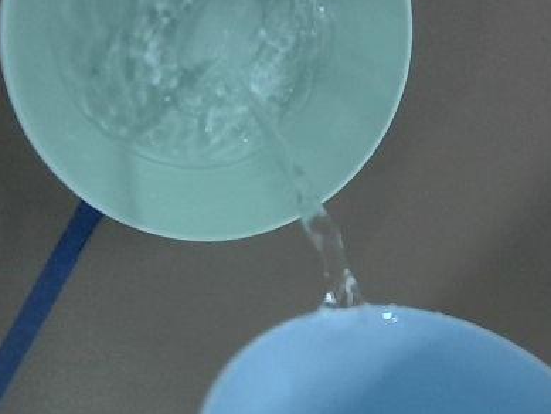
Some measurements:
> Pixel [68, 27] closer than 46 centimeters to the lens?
Yep
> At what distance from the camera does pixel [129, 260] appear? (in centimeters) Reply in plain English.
Pixel [129, 260] lies at roughly 26.0 centimeters from the camera.
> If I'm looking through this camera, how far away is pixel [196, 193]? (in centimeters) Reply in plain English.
The z-distance from the camera to pixel [196, 193] is 23.5 centimeters.
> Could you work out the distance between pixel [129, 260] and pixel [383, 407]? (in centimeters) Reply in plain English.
The direct distance between pixel [129, 260] and pixel [383, 407] works out to 14.1 centimeters.
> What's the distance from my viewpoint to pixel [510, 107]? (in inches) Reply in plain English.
From where the picture was taken, pixel [510, 107] is about 11.1 inches away.
